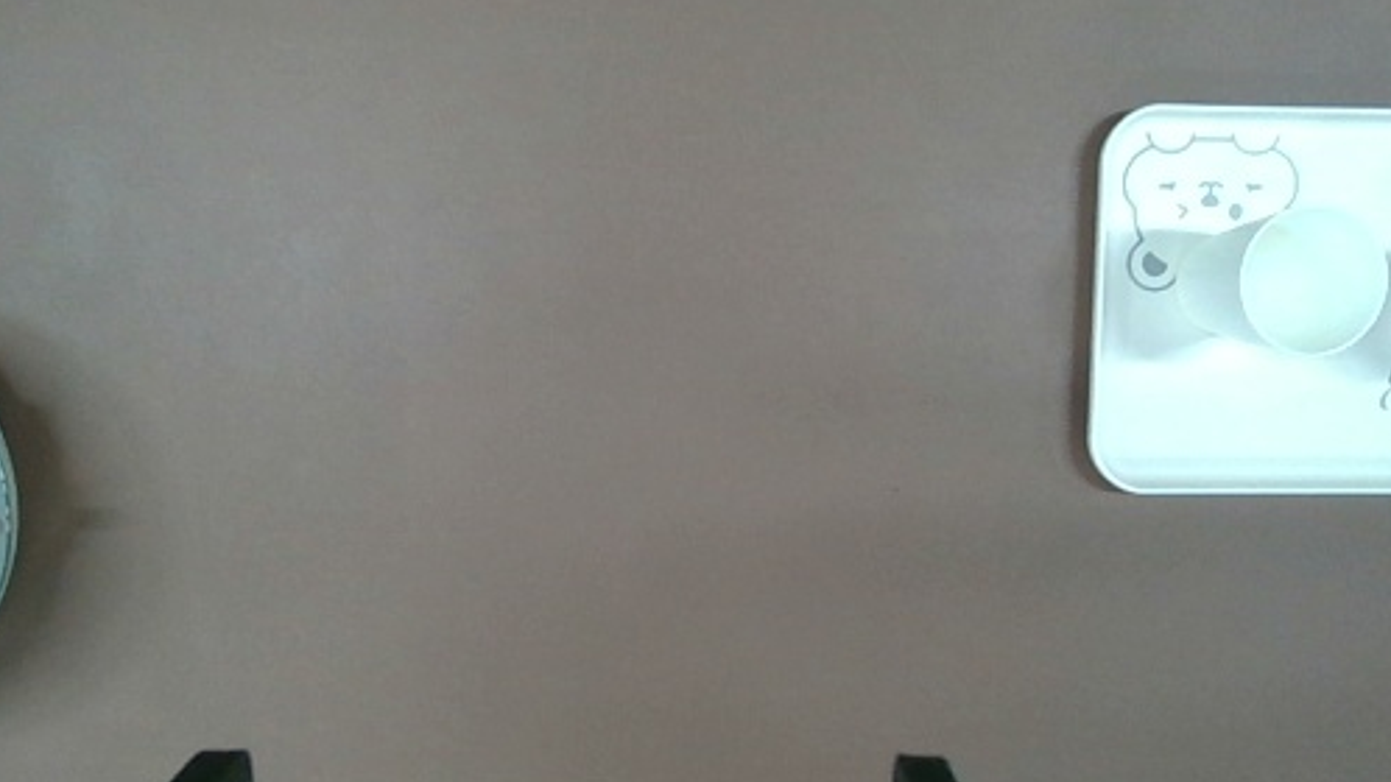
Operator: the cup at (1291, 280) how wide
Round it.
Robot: 7 centimeters
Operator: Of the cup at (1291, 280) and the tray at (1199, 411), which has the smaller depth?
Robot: The cup
